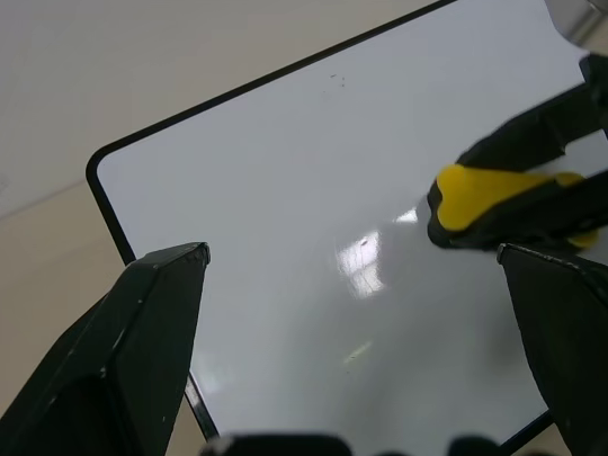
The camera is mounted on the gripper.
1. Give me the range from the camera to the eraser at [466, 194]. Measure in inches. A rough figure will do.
7
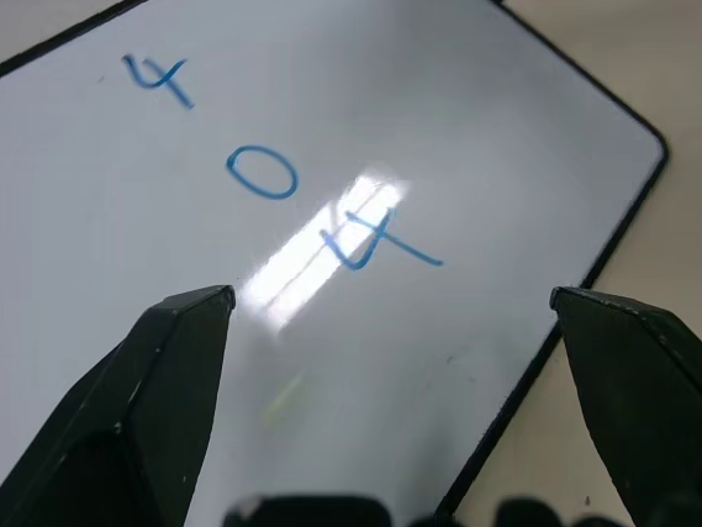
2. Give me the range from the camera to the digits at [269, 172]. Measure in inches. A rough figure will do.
7
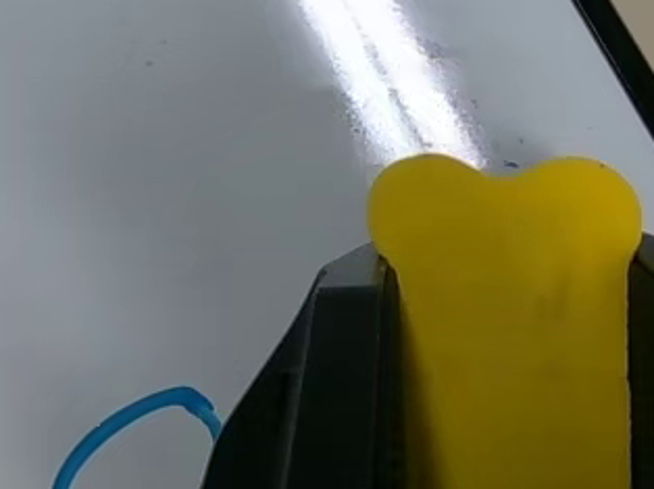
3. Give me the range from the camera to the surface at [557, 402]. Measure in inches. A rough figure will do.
3
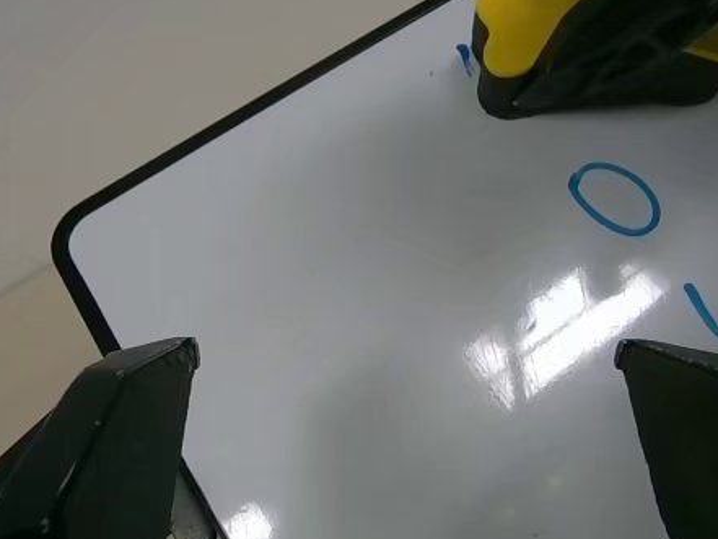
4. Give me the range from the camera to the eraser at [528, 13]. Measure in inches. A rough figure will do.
7
